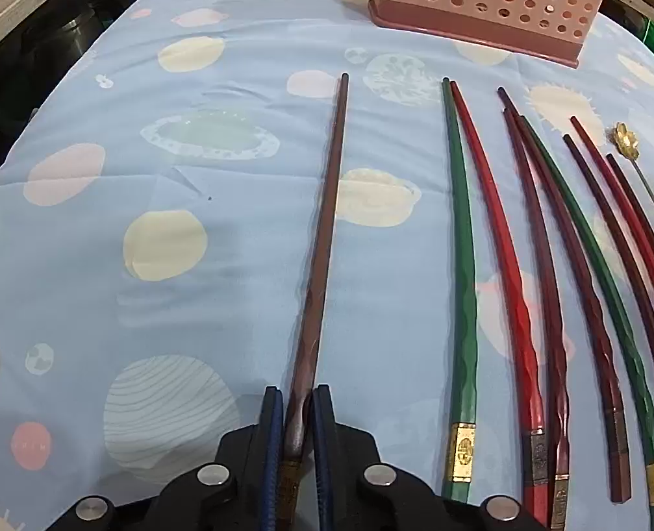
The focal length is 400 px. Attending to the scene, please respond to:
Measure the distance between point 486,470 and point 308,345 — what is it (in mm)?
78

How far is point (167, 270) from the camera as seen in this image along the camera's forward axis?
14.7 centimetres

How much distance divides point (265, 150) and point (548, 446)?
0.572ft

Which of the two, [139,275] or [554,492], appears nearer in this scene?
[554,492]

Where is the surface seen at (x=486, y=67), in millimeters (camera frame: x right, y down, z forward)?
(113, -139, 240)

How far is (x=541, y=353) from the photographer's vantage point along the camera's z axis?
140 mm

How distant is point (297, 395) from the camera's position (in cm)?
12.5

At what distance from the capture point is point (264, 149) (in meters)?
0.182

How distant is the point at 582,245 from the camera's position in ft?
0.560

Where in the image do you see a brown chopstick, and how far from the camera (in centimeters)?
(325, 237), 15.8 centimeters

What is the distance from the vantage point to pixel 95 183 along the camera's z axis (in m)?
0.168

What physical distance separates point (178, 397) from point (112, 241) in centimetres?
7.5

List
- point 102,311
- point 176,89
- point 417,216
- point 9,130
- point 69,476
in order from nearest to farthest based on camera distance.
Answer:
1. point 69,476
2. point 102,311
3. point 417,216
4. point 176,89
5. point 9,130

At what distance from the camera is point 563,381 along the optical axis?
13.1 cm

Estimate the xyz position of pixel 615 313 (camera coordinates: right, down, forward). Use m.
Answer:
(0.134, 0.019, 0.149)

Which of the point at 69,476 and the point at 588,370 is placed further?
the point at 588,370

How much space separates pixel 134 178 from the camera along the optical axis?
170mm

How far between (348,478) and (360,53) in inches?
9.54
